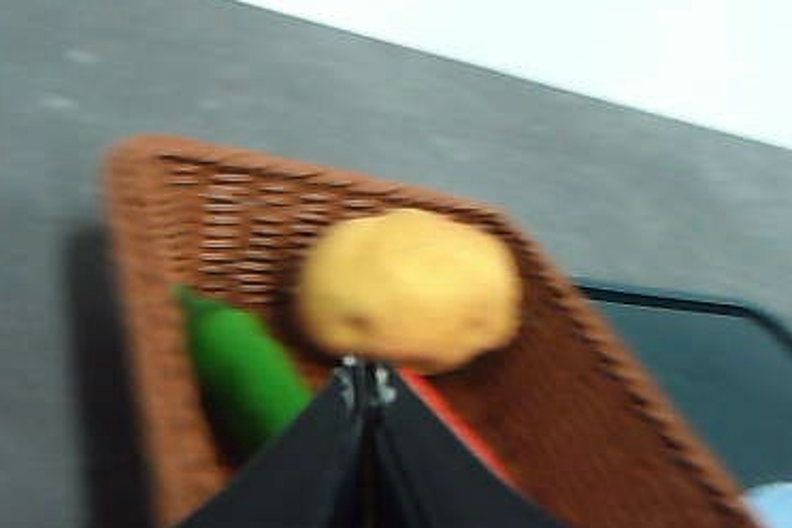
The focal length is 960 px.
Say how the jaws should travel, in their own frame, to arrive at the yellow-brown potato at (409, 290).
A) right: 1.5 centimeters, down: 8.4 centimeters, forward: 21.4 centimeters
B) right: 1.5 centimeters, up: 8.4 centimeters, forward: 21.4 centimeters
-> A) right: 1.5 centimeters, down: 8.4 centimeters, forward: 21.4 centimeters
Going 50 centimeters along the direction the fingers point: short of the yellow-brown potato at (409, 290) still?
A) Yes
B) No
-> B) No
